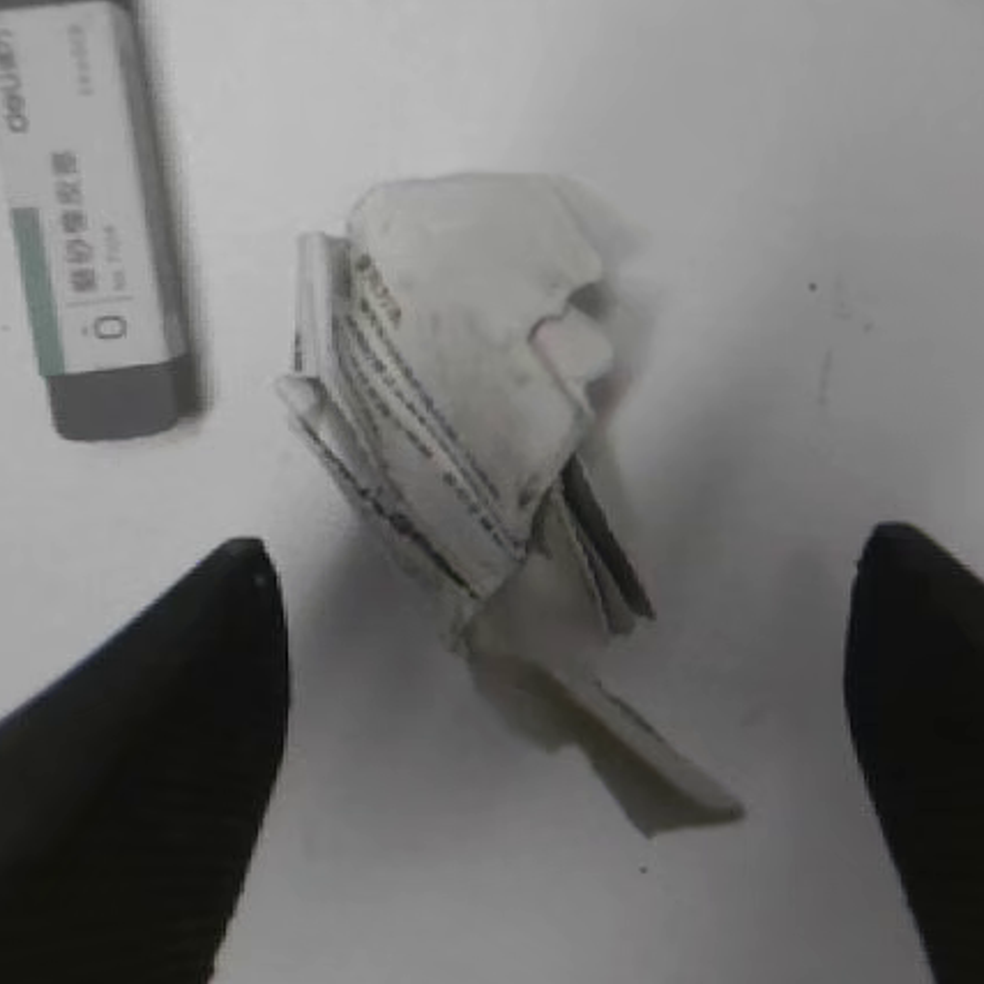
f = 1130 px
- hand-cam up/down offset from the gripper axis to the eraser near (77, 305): up 0.026 m
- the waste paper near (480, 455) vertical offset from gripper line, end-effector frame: up 0.006 m
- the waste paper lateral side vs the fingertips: left
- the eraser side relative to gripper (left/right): left
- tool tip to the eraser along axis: 0.029 m
